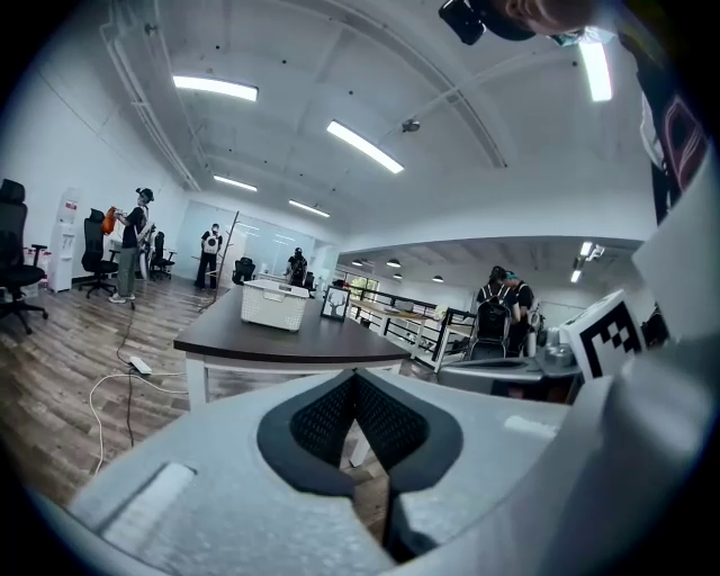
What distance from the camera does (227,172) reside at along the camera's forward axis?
388.4 cm

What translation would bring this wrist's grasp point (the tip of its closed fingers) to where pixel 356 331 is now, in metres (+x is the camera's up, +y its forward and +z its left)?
(-0.194, 0.770, 0.008)

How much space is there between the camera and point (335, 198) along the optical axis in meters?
5.21

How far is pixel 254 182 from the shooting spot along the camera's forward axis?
4.45m

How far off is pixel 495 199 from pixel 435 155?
4.375 feet

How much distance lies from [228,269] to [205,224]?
158.8 centimetres

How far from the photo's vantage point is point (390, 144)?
2573mm

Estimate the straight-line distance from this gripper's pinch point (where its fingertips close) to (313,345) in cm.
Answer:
48.5

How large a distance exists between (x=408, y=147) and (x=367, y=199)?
239.4 cm

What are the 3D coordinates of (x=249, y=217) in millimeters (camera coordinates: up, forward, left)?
(2086, 4593, 3318)

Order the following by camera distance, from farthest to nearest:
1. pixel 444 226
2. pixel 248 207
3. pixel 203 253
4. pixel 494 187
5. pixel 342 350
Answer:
pixel 248 207 → pixel 203 253 → pixel 444 226 → pixel 494 187 → pixel 342 350

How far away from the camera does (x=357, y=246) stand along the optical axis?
5.42 metres

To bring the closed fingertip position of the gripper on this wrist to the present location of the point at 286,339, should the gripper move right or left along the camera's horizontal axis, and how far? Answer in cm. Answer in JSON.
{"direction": "left", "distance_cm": 24.4}

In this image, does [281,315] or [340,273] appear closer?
[281,315]

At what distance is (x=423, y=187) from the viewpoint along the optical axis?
337.3cm

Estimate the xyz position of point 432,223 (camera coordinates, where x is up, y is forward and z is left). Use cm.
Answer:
(122.5, 311.6, -152.3)

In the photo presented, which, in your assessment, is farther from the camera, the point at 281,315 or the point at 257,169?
the point at 257,169

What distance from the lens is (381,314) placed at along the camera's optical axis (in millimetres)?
2285

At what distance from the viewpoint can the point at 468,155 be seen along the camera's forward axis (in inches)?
86.67

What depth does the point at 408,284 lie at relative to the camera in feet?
17.84

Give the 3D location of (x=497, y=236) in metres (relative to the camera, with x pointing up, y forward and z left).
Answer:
(0.714, 2.057, -2.109)

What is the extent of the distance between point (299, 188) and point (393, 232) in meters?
3.25

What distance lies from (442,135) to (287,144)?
3.27 meters

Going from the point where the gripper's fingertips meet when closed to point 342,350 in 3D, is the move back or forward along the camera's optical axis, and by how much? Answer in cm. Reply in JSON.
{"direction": "forward", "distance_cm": 46.5}

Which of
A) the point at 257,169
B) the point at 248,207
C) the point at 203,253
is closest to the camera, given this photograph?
the point at 203,253

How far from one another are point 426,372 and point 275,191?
20.583ft

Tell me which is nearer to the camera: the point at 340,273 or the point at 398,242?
the point at 398,242
